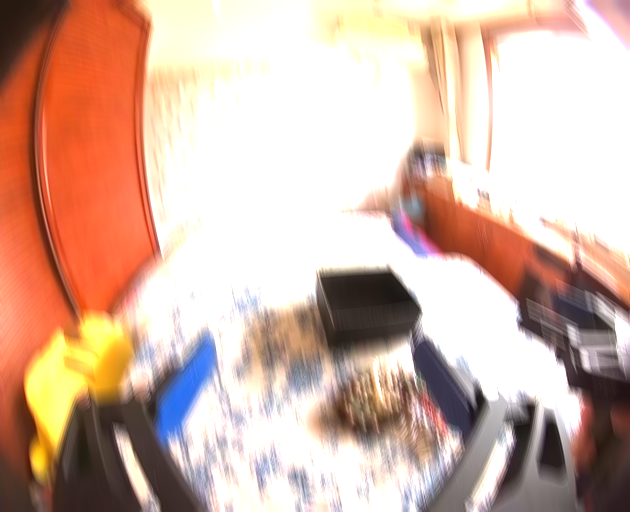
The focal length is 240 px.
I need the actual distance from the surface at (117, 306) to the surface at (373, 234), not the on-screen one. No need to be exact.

1.4 meters

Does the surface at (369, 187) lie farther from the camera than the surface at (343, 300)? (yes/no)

yes

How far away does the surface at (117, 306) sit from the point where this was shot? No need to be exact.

0.7 meters

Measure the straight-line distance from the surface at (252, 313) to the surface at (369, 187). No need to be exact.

2.1 meters

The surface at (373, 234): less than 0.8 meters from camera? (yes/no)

no

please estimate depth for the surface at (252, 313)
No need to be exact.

0.4 meters

